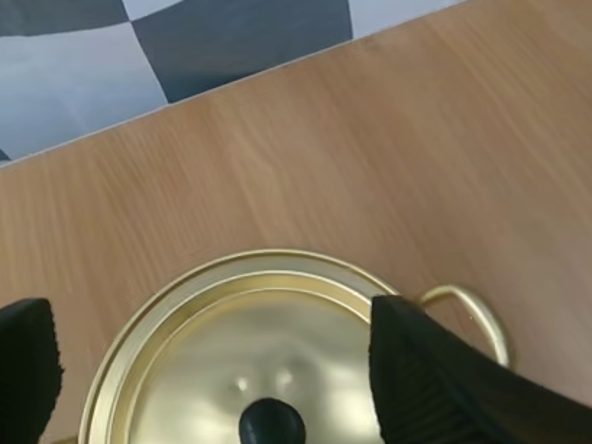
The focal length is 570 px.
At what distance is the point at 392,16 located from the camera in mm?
437

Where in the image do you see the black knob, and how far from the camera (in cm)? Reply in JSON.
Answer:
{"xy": [274, 434], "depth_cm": 22.6}

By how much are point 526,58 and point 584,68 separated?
0.134 feet

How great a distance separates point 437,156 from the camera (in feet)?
1.272

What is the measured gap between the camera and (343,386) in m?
0.263

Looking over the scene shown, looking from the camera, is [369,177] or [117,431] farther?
[369,177]

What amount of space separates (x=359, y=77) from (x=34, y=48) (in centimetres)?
23.4

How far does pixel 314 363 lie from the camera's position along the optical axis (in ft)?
0.884

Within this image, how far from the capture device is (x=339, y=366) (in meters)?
0.268

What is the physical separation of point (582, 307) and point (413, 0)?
0.255 m

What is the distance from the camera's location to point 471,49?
427mm

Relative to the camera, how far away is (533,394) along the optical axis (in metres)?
0.076

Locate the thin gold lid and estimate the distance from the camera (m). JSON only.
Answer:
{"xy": [214, 386], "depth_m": 0.271}

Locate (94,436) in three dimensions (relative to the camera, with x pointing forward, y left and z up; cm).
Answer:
(26.0, 9.2, -9.7)

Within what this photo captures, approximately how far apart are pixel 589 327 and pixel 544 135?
133mm

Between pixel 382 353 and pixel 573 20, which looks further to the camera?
pixel 573 20

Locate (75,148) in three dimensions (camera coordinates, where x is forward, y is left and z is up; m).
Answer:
(0.412, 0.165, 0.055)

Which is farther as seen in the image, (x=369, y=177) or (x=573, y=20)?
(x=573, y=20)

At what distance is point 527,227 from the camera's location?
14.18 inches
